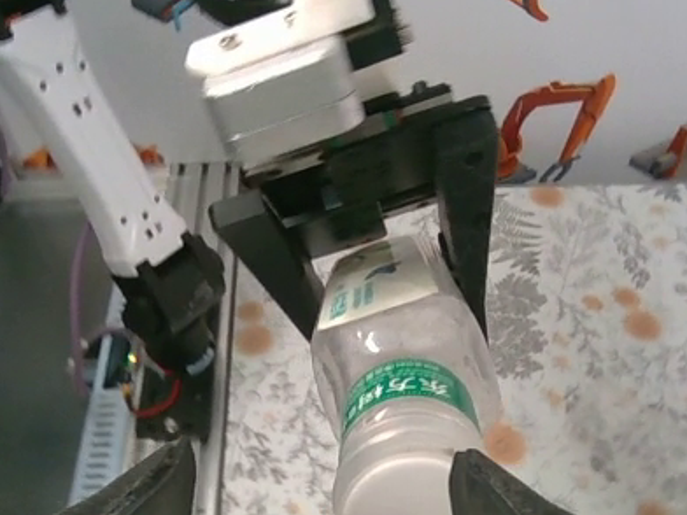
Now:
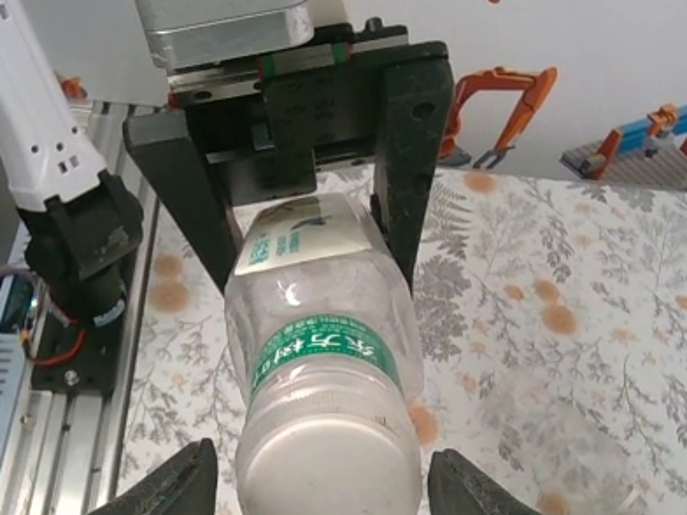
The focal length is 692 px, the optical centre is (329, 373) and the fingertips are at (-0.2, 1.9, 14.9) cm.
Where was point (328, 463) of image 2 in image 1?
[415, 496]
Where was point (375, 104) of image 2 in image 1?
[430, 156]
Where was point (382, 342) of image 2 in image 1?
[456, 378]
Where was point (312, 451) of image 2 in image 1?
[400, 486]
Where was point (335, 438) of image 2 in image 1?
[419, 473]
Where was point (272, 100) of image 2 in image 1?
[336, 168]
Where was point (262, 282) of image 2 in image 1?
[343, 334]
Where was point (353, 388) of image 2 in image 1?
[430, 427]
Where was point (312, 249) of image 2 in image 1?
[385, 299]
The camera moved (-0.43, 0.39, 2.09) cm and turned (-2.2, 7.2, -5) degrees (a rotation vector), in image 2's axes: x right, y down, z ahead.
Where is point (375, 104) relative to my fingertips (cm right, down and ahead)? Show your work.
Same point in image 1: (430, 156)
Lens distortion: small
With the camera's turn undone = (430, 156) rotated by (2.2, -7.2, 5) degrees = (363, 135)
Parallax in y = 135 − 104 = 31 px
Pixels from centre = 135 − 373 = -238 px
Depth = (focal length × move down − pixels from centre × move ahead) ÷ parallax = (692 × 0.39 − (-238) × 2.09) ÷ 31 = (269.88 − (-497.42)) ÷ 31 = 767.3 ÷ 31 = 24.8 cm
Right of the camera = (x − centre x) × depth ÷ focal length = (375 − 329) × 24.8 ÷ 692 = 1.6 cm
Down from the camera = (y − centre y) × depth ÷ focal length = (104 − 373) × 24.8 ÷ 692 = -9.6 cm
From the fingertips = (right, down, depth) − fingertips = (1.6, -9.6, 24.8) − (-0.2, 1.9, 14.9) = (1.8, -11.5, 9.9) cm
Would closing now pinch that exact spot? no
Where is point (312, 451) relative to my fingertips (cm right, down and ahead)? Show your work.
Same point in image 1: (400, 486)
Lens distortion: small
With the camera's turn undone = (400, 486) rotated by (2.2, -7.2, 5) degrees = (304, 460)
Parallax in y = 460 − 451 = 9 px, too small to triangulate
Depth ≈ 14.0 cm
Right of the camera = (x − centre x) × depth ÷ focal length = (312 − 329) × 14.0 ÷ 692 = -0.3 cm
Down from the camera = (y − centre y) × depth ÷ focal length = (451 − 373) × 14.0 ÷ 692 = 1.6 cm
From the fingertips = (right, down, depth) − fingertips = (-0.3, 1.6, 14.0) − (-0.2, 1.9, 14.9) = (-0.1, -0.3, -0.9) cm
Would closing now pinch that exact spot? yes
